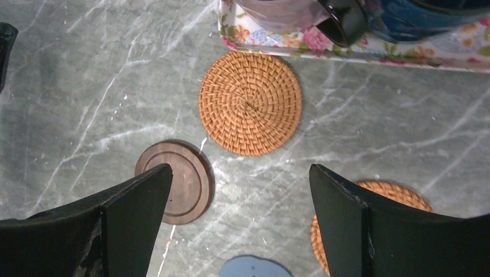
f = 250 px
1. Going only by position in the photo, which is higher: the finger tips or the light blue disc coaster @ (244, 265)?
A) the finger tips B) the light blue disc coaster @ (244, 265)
A)
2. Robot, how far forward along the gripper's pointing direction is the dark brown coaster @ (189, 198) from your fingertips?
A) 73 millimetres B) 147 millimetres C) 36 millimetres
C)
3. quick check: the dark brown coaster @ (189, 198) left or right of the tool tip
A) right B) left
B)
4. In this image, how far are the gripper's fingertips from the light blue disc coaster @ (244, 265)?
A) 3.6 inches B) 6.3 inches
B)
